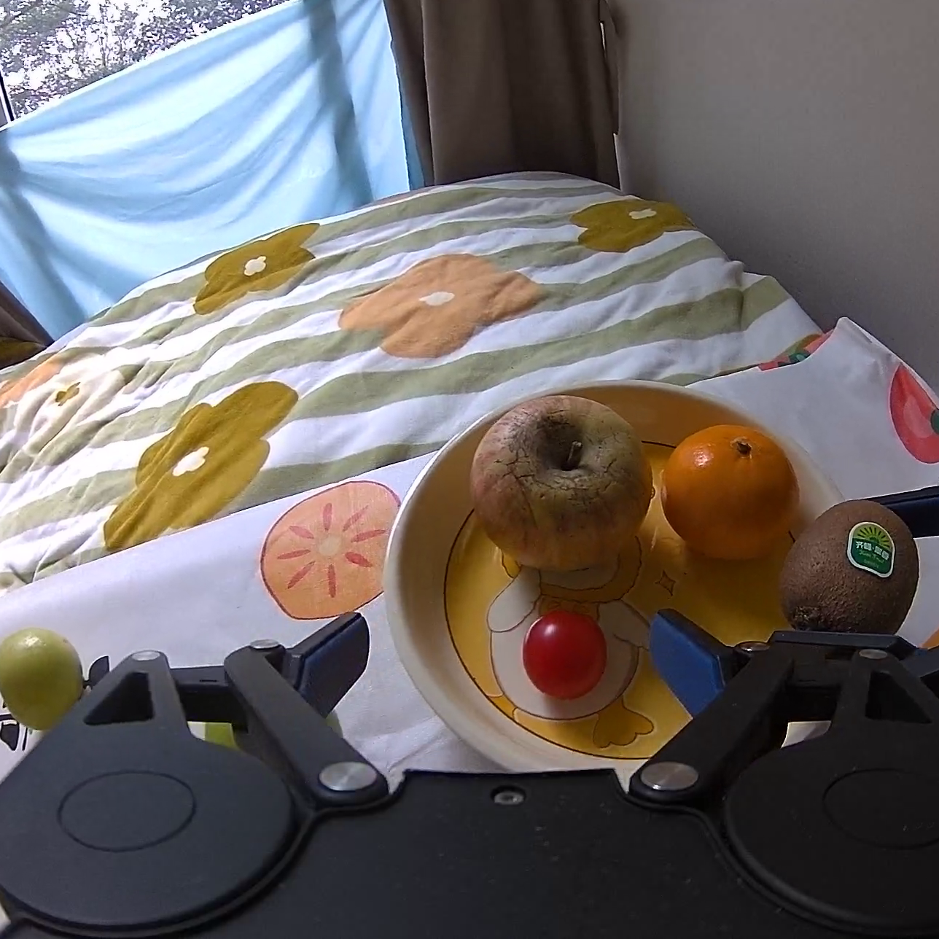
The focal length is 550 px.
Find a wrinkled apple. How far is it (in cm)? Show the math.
Location: (561, 491)
Opposite edges: (471, 498), (649, 467)
Span in pixels = sqrt((649 - 471)^2 + (498 - 467)^2) = 181 px
Physical span: about 7.0 cm
Depth = focal length * physical span / span in pixels = 550 * 7.0 / 181 = 21.3 cm
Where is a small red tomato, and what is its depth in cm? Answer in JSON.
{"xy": [563, 655], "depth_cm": 18.8}
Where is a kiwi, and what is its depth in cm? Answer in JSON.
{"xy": [849, 566], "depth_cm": 14.6}
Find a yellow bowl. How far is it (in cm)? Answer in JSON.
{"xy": [415, 544], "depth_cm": 22.8}
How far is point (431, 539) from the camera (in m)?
0.238
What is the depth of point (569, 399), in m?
0.216
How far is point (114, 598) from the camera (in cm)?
25.6
